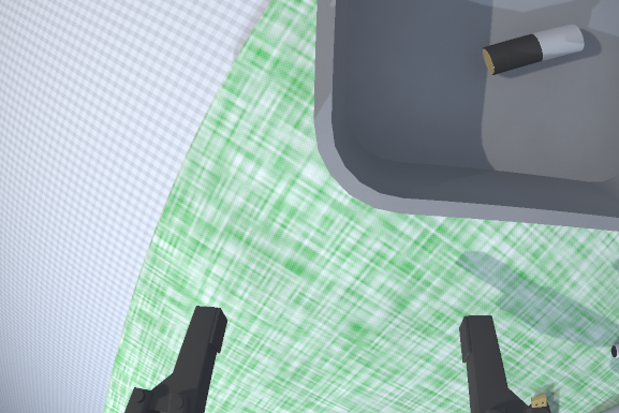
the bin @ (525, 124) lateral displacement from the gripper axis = right 0.09 metres
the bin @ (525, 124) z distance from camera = 0.18 metres
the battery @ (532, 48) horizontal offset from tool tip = right 0.08 metres
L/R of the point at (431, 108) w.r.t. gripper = right
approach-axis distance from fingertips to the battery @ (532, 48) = 0.10 metres
